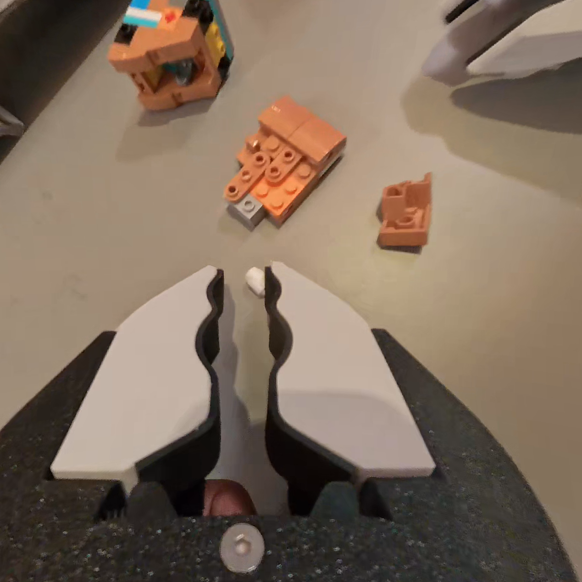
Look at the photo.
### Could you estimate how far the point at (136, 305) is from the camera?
15.5 centimetres

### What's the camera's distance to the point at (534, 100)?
15.4 centimetres

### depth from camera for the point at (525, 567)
5.5 centimetres

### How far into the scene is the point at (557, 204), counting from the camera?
14.7 centimetres

